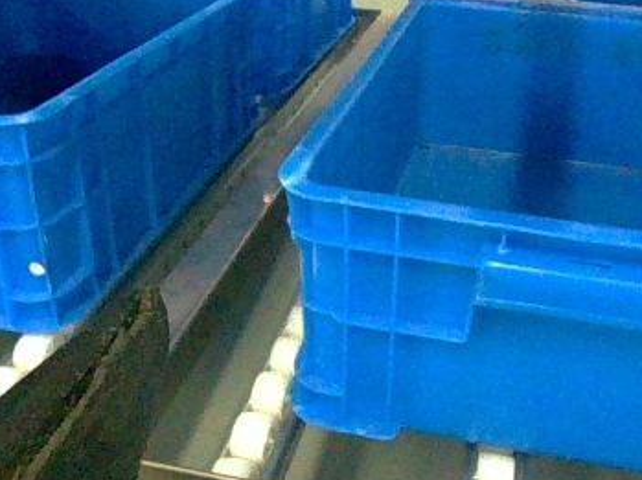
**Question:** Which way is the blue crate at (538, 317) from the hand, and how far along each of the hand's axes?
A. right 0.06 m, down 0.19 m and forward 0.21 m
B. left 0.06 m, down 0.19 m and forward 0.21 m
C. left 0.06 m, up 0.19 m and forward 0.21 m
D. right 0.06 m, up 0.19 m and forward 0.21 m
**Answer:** A. right 0.06 m, down 0.19 m and forward 0.21 m

